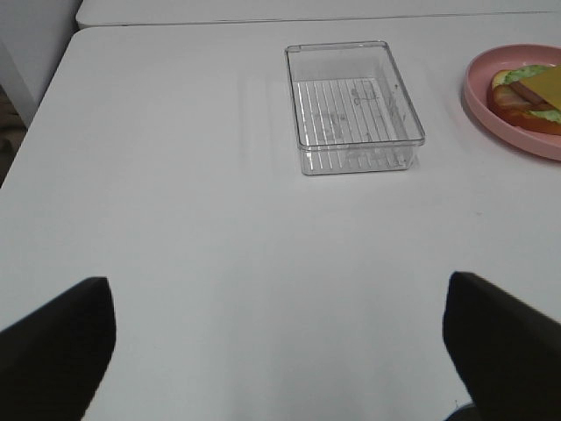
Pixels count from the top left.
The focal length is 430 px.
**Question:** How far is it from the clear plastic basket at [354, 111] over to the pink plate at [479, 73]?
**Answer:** 184 mm

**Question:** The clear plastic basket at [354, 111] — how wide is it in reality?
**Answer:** 139 mm

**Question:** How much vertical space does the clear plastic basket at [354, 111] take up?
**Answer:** 43 mm

